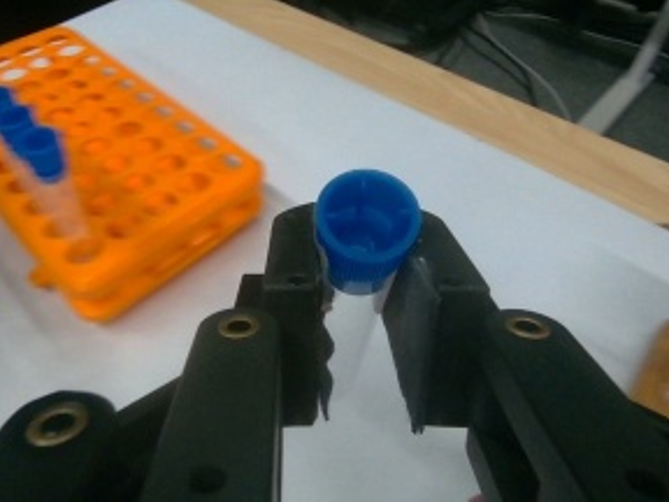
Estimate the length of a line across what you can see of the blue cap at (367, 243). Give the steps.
Physical size ≈ 2.2 cm
Opposite edges: (367, 170), (367, 293)
Size in pixels = 293 − 170 = 123 px
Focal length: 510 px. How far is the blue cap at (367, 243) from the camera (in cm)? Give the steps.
Distance = focal length × physical size / size in pixels = 510 × 2.2 / 123 = 9.1 cm
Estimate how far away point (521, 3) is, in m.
1.856
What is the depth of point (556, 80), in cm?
154.1
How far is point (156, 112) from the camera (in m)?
0.329
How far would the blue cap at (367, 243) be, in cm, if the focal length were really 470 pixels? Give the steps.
Distance = focal length × physical size / size in pixels = 470 × 2.2 / 123 = 8.4 cm
